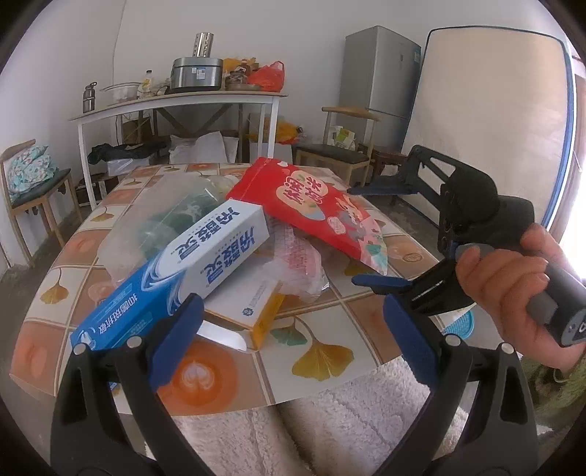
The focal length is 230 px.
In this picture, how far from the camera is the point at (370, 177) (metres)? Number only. 1.62
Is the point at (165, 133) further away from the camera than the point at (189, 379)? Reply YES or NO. YES
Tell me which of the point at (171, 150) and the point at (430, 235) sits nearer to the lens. point at (171, 150)
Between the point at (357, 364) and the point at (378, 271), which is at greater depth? point at (378, 271)
